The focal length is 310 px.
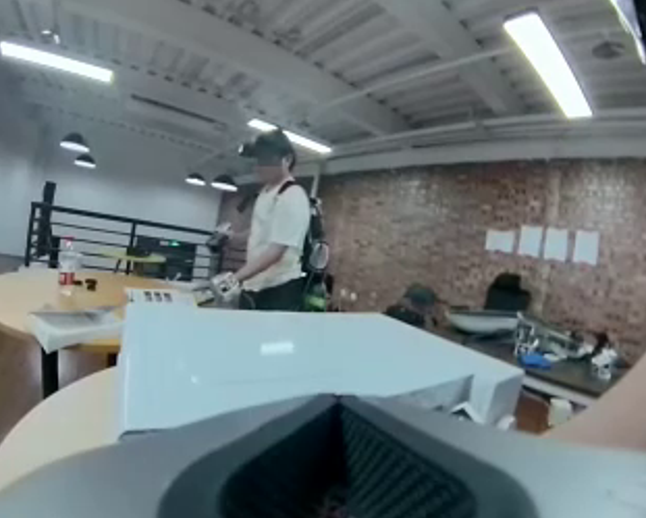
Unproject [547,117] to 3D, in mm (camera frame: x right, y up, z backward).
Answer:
(1906, 1191, -2169)

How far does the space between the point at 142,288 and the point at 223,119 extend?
357.4 centimetres

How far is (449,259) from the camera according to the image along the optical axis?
10.890ft

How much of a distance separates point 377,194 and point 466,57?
247.8 centimetres

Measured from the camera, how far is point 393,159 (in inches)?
161.37

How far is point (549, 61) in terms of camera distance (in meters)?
1.26

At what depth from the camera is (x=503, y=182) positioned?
2.90 metres

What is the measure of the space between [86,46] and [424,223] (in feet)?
14.94

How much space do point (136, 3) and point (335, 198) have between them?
3713 mm

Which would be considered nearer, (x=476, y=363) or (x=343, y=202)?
(x=476, y=363)

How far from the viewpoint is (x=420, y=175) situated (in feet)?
12.29

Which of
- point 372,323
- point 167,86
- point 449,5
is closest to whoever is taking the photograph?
point 372,323

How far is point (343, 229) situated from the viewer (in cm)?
473.4

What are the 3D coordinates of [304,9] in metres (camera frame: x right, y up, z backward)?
(-0.154, 1.933, -2.029)

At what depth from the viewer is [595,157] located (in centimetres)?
219.0

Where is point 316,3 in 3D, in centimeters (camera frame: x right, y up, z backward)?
(-5.6, 191.1, -193.9)

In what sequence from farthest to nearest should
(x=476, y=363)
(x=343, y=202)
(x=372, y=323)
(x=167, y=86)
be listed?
(x=343, y=202) > (x=167, y=86) > (x=372, y=323) > (x=476, y=363)

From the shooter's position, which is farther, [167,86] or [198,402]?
[167,86]

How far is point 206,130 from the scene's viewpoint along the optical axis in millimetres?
4425

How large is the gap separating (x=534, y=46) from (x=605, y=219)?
5.874 ft

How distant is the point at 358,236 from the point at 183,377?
4.33 metres

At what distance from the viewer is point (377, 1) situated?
1493mm

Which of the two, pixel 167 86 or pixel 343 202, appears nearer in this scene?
pixel 167 86
